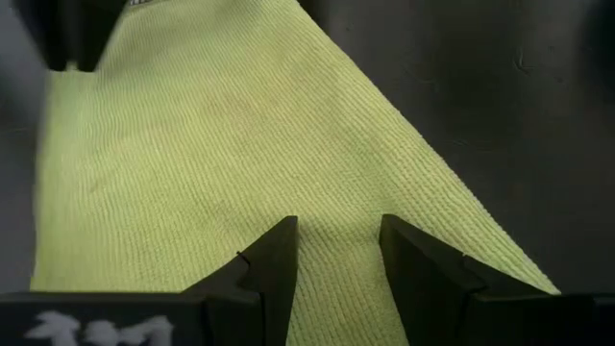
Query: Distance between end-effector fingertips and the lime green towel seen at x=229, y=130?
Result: 7.2 cm
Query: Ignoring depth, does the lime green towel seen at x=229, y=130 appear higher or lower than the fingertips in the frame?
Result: higher
